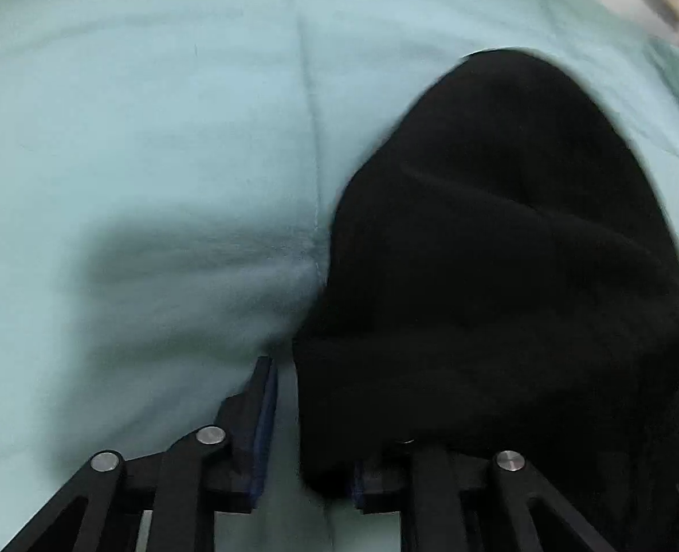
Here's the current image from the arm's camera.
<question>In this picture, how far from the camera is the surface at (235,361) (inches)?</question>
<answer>The surface at (235,361) sits about 4.8 inches away.</answer>
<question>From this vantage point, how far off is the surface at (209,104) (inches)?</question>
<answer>That's 6.2 inches.</answer>
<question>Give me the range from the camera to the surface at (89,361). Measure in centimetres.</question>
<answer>I'd estimate 10.7 centimetres.</answer>
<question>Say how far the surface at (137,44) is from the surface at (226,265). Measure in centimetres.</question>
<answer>17.2 centimetres or so.</answer>
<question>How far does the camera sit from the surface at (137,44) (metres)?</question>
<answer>Around 0.163 metres.</answer>
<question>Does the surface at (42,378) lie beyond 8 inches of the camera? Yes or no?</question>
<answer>No</answer>
